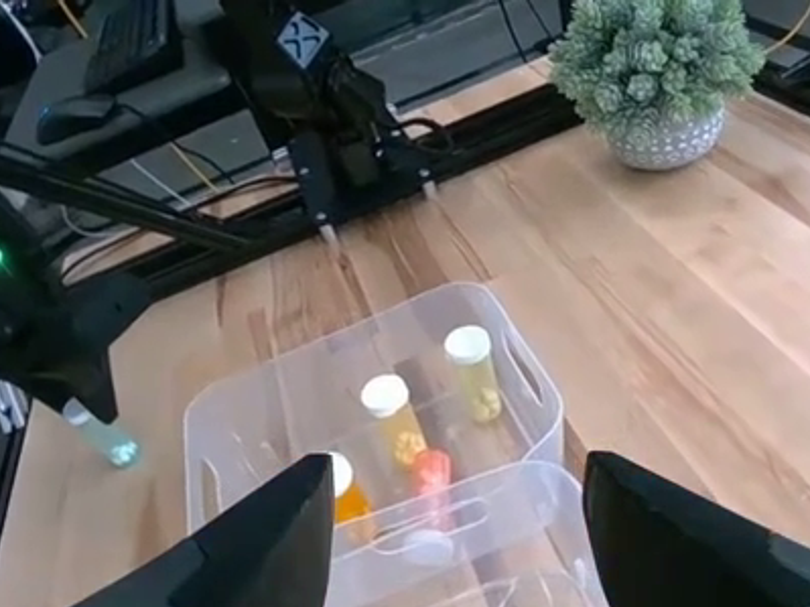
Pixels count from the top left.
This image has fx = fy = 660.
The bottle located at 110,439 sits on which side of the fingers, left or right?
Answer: left
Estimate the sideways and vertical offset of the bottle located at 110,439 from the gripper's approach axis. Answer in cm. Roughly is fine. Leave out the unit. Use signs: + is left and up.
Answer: (22, -16)
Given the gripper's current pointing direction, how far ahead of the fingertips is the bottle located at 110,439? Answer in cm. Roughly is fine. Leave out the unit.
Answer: 33
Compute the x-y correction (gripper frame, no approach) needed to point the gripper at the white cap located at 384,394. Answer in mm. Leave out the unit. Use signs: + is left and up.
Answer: (23, -91)
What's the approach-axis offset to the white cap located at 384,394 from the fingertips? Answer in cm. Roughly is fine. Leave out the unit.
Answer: 25
